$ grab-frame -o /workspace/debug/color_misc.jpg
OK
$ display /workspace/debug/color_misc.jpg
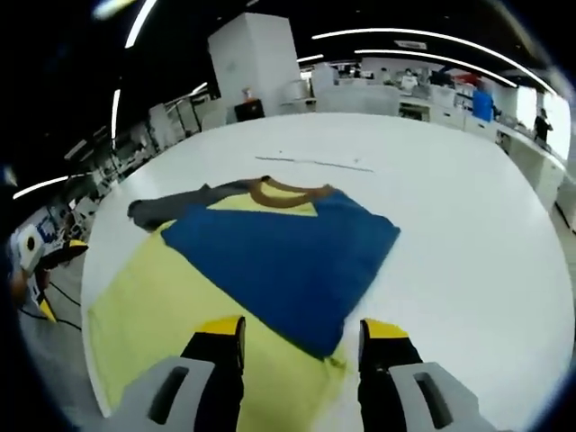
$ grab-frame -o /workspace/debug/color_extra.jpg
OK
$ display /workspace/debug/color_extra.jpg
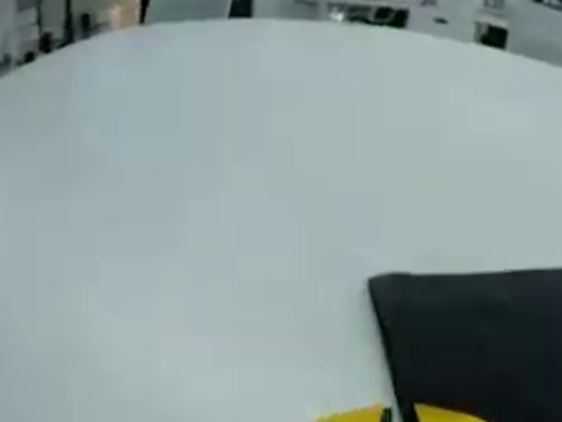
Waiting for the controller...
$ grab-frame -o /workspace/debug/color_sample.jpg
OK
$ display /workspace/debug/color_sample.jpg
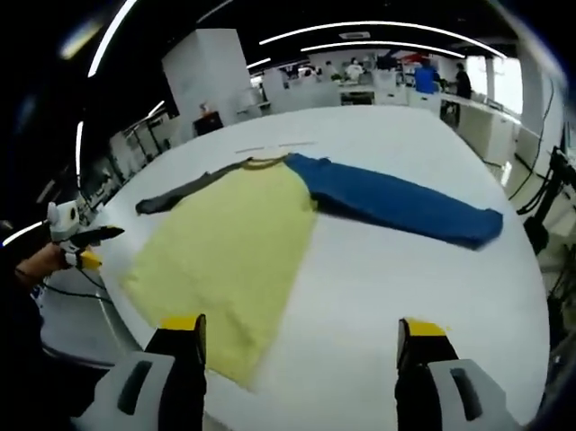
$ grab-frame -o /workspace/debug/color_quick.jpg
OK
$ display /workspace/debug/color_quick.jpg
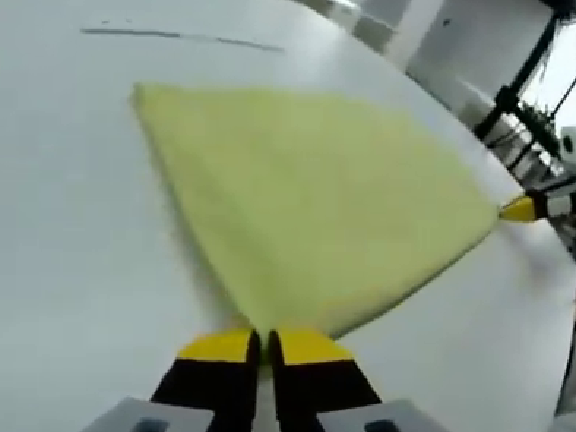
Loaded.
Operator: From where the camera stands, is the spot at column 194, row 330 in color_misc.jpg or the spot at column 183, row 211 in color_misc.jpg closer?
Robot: the spot at column 194, row 330 in color_misc.jpg
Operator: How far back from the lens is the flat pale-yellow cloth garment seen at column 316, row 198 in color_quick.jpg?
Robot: 19.7cm
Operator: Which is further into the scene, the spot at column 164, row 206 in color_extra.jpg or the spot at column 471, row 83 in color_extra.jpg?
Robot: the spot at column 471, row 83 in color_extra.jpg
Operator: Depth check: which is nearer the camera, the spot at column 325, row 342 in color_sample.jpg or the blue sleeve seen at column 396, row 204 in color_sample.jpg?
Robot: the spot at column 325, row 342 in color_sample.jpg
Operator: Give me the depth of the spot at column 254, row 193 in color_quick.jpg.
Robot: 18.1cm
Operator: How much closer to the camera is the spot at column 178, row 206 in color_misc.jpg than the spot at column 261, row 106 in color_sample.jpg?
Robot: 207.5cm
